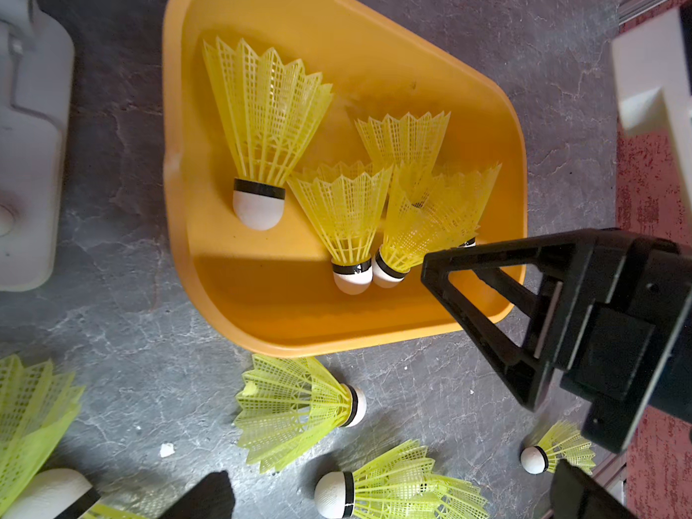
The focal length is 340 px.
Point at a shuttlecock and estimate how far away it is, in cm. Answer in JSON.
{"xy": [273, 102], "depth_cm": 16.0}
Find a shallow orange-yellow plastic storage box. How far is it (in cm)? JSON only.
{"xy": [256, 278], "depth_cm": 20.2}
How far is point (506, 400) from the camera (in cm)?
38.0
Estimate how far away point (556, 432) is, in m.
0.41
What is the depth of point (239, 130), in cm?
16.5
